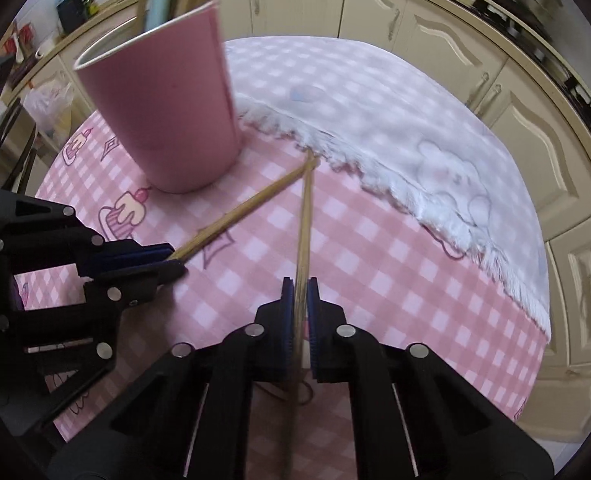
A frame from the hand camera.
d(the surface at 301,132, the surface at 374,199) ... 7.1 centimetres
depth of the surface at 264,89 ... 18.0 centimetres
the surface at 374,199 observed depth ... 14.8 centimetres
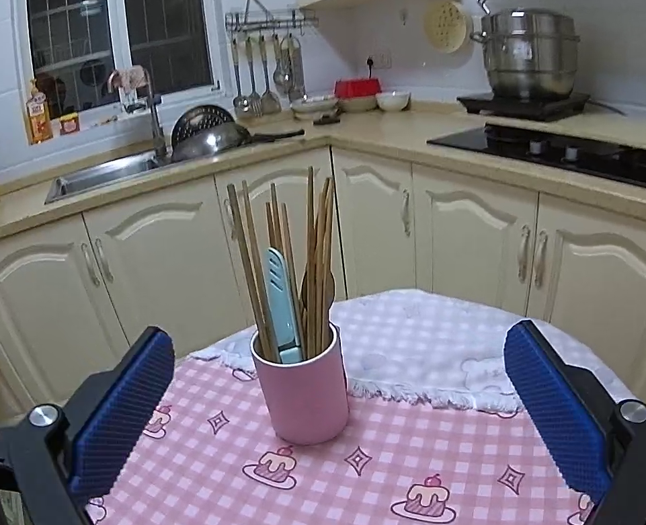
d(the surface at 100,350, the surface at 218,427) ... 102.2 centimetres
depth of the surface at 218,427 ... 42.2 centimetres
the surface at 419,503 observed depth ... 31.3 centimetres
